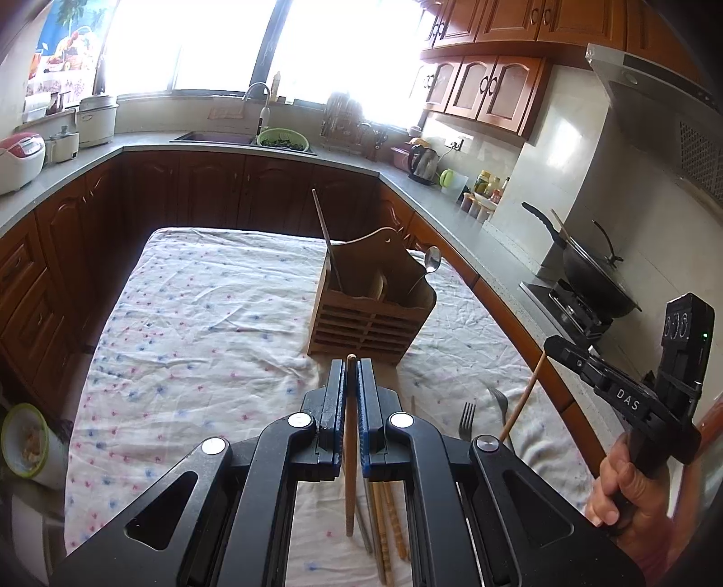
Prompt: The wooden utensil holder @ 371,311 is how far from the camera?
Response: 0.348 metres

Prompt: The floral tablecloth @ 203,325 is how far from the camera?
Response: 0.369 metres

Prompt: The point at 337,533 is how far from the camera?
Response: 0.206 metres

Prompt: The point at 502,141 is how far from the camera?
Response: 1.195 metres

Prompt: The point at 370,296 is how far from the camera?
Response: 0.380 metres

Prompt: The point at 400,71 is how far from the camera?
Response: 1.605 metres

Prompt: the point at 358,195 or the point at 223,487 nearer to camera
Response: The point at 223,487

